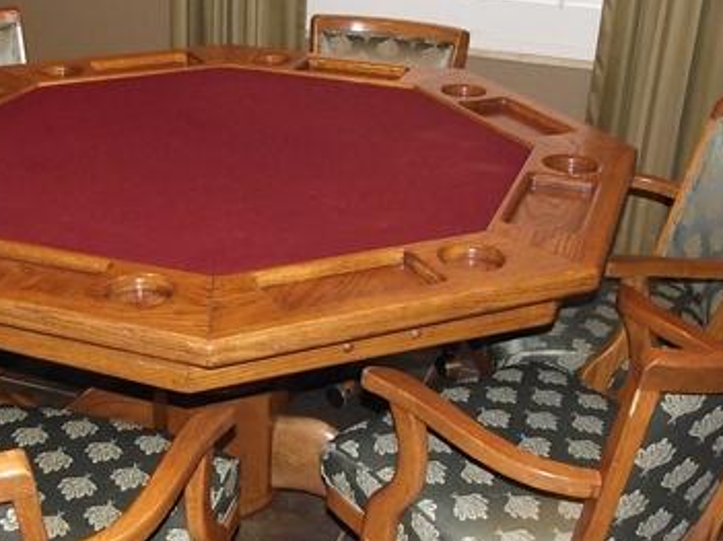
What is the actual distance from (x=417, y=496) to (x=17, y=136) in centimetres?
114

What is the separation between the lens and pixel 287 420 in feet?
8.10

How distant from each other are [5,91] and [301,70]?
72 centimetres

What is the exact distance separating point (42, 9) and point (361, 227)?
2564 millimetres

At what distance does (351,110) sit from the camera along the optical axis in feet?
8.19

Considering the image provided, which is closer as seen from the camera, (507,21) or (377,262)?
(377,262)

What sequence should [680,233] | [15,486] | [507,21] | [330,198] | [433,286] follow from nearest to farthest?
[15,486] < [433,286] < [330,198] < [680,233] < [507,21]

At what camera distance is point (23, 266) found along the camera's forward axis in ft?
5.61

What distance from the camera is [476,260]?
1.80m

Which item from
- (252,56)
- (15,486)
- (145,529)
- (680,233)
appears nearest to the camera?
(15,486)

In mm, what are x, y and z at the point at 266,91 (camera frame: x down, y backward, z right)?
(-412, -2613, -222)

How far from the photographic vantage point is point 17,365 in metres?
2.94

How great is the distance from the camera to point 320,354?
1656 mm

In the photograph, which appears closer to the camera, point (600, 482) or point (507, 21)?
point (600, 482)

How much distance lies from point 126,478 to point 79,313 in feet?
1.03

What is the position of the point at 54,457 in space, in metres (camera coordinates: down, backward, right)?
(0.31, -1.77, -0.50)

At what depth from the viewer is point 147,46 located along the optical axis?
12.9ft

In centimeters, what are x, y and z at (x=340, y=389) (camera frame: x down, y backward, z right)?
(31, -289, -5)

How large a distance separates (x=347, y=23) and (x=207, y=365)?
178cm

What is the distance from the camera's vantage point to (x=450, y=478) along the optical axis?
1.78 m

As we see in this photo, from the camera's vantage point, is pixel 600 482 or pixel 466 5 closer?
pixel 600 482

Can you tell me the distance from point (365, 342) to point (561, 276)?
1.05 ft

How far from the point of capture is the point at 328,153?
7.33ft
